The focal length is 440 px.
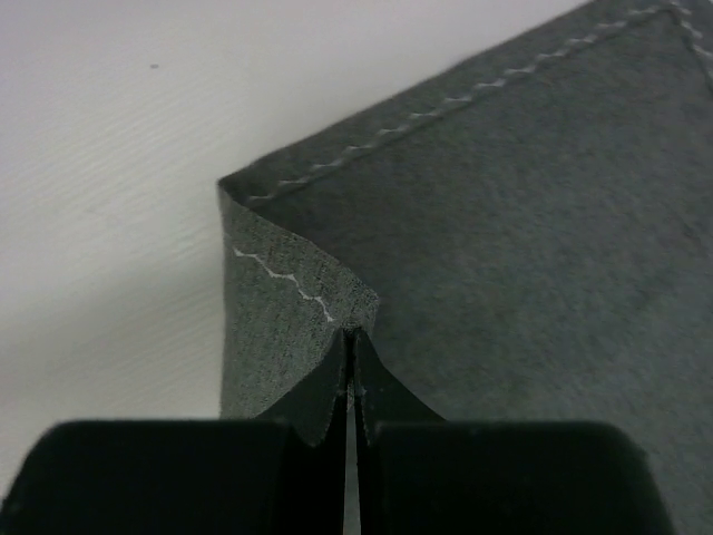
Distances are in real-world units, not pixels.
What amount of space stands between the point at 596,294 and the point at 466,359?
0.301ft

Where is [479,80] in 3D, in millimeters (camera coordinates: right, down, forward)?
(78, -118, 272)

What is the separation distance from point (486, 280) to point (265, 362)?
14.1 cm

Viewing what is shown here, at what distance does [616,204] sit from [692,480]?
0.585 feet

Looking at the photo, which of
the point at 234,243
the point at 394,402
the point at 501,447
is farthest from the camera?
the point at 234,243

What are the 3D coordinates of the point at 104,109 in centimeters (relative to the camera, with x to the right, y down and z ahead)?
(-15.3, -9.7, 26.3)

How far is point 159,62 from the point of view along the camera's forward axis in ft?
0.871

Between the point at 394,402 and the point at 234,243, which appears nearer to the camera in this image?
the point at 394,402

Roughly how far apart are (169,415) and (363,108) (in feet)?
0.724

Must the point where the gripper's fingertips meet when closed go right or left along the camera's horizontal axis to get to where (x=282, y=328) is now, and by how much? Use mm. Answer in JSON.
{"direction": "left", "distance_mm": 38}

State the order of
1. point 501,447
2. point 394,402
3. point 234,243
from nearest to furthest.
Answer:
point 501,447, point 394,402, point 234,243

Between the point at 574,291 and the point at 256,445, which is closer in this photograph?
the point at 256,445

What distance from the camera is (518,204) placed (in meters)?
0.270

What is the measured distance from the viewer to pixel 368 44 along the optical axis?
0.888 feet

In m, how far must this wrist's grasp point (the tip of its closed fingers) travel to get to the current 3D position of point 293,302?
0.094

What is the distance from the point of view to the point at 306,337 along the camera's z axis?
236mm

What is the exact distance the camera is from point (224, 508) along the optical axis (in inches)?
1.17

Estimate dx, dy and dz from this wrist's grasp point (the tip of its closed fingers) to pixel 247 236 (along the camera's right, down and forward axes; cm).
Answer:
(-5.9, -3.9, 9.8)

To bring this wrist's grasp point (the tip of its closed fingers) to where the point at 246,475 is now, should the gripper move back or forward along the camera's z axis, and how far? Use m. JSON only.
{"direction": "back", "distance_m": 0.118}

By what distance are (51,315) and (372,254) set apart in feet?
0.647

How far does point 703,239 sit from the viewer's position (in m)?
0.273

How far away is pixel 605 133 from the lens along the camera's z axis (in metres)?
0.273

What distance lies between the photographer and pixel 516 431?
3.3 cm

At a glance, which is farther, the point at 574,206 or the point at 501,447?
the point at 574,206

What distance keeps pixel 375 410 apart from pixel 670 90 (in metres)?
0.312

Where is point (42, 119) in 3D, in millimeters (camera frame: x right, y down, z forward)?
(-190, -90, 262)

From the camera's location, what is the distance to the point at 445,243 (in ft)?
0.880
